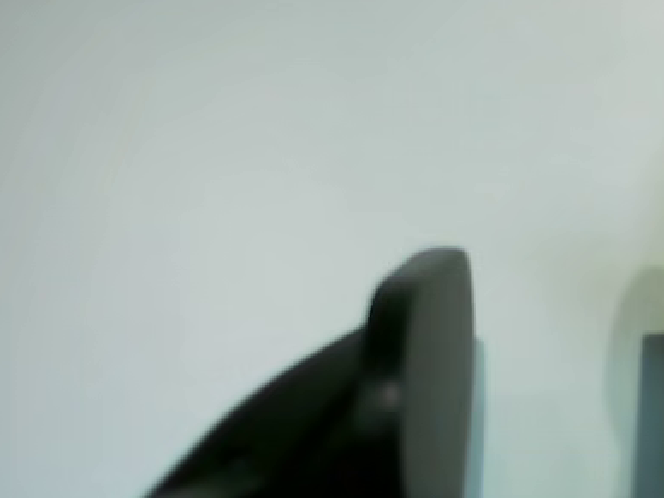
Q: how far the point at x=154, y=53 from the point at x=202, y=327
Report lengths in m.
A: 0.046 metres.
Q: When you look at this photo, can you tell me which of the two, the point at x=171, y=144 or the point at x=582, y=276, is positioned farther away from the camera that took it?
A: The point at x=171, y=144.
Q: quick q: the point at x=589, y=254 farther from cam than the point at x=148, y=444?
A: No.
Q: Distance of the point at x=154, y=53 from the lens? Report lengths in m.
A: 0.177 metres.
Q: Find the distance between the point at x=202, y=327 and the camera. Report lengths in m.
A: 0.170 metres.
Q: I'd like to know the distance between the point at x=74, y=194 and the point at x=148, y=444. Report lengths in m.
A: 0.044 metres.
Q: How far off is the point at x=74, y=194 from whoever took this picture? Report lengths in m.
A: 0.181 metres.
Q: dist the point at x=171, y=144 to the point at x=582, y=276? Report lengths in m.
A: 0.073 metres.
